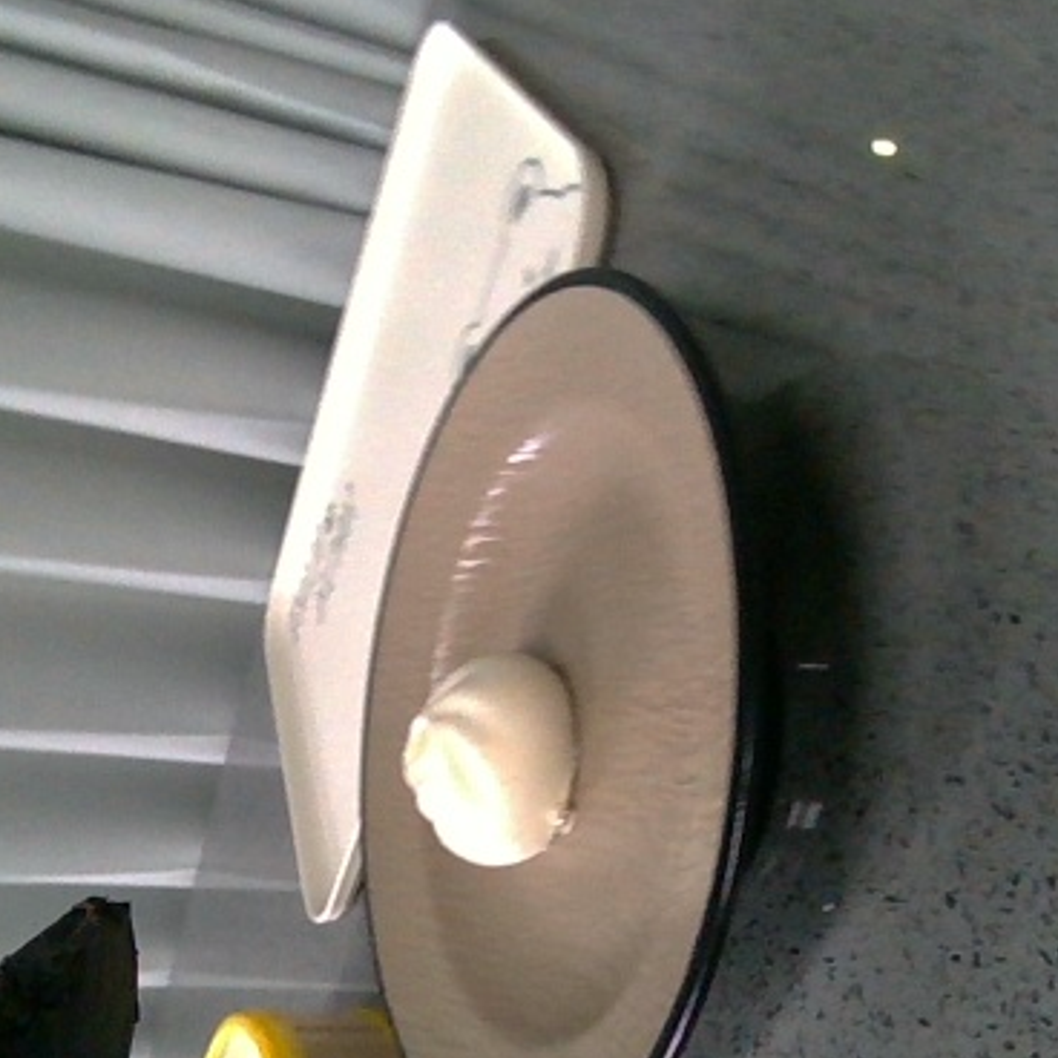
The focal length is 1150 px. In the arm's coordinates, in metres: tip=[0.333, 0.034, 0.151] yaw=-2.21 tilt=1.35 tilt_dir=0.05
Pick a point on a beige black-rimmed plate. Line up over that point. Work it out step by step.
Beige black-rimmed plate: pixel (564, 539)
Where the gripper would land: right of the picture
Gap right in the picture ≈ -0.175 m
Gap up in the picture ≈ 0.132 m
Picture right, in the arm's axes = (cos(yaw), sin(yaw)) = (cos(-2.21), sin(-2.21)) = (-0.597, -0.803)
Picture up, in the arm's axes = (-sin(yaw), cos(yaw)) = (0.803, -0.597)
Move = gap right * picture right + gap up * picture up = -0.175 * (-0.597, -0.803) + 0.132 * (0.803, -0.597) = (0.210, 0.062) m
Target = tip + move = (0.333, 0.034) + (0.210, 0.062) = (0.543, 0.096) m
Distance to move = sqrt(0.210^2 + 0.062^2) = 0.219 m
Lined up before moving (within 0.02 m)? 0.219 >= 0.02, so no
